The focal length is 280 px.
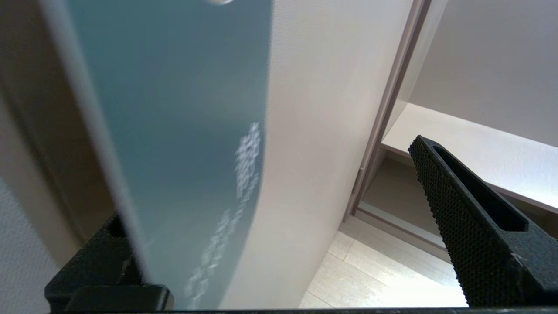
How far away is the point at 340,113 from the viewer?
51.5cm

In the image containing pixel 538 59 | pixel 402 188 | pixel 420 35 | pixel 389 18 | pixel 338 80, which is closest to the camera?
pixel 338 80

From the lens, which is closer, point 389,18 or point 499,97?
point 389,18

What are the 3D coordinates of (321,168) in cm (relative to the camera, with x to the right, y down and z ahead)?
(7.9, 1.8, 53.2)

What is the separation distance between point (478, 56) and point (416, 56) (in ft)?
1.269

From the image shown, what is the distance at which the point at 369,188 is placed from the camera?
128.1cm

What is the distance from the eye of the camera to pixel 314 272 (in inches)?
37.04

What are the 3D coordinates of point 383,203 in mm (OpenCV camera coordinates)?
(448, 192, 1217)

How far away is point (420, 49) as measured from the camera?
0.949 m

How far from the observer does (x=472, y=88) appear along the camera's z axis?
1164mm

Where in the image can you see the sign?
(174, 130)

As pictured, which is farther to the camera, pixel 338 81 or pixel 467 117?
pixel 467 117

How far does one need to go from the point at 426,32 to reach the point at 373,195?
66.0 cm

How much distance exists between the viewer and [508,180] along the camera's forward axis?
91.2 cm

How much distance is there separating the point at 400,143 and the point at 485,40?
53.2 cm

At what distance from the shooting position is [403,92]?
1049mm

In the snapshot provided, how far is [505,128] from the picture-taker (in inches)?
45.75

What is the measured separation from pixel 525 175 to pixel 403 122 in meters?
0.436
